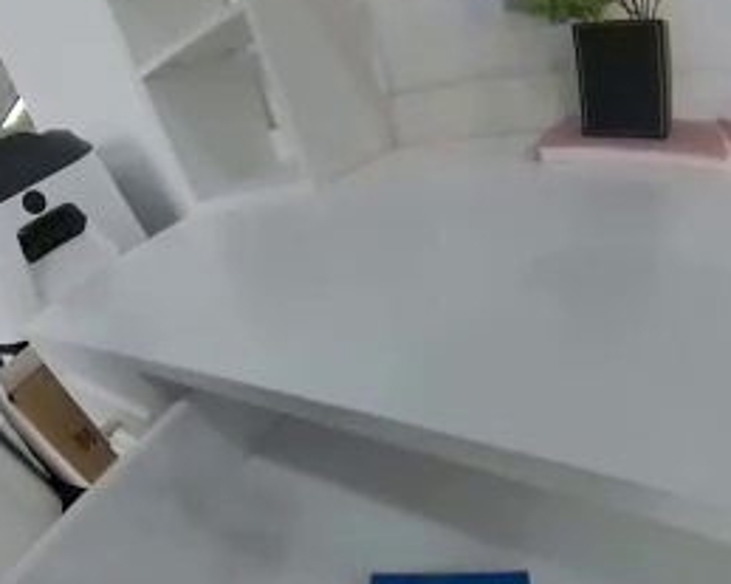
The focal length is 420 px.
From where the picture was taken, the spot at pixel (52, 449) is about 63.1 cm away.
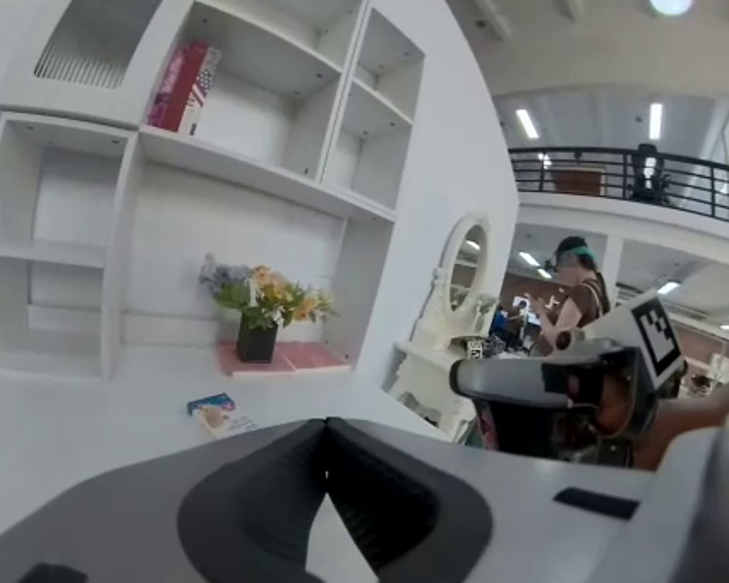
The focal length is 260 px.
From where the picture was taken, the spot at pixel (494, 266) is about 205.4 cm away.
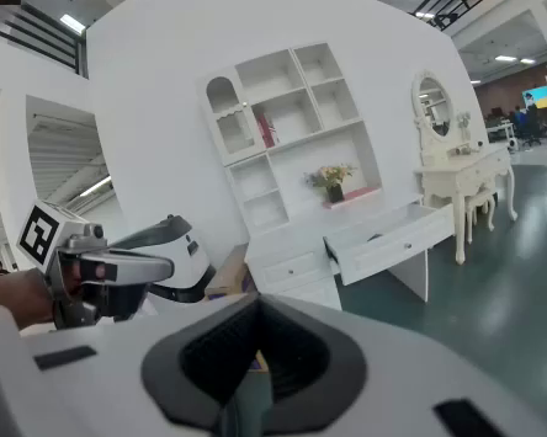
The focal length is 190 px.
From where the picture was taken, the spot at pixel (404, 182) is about 144.6 cm away.
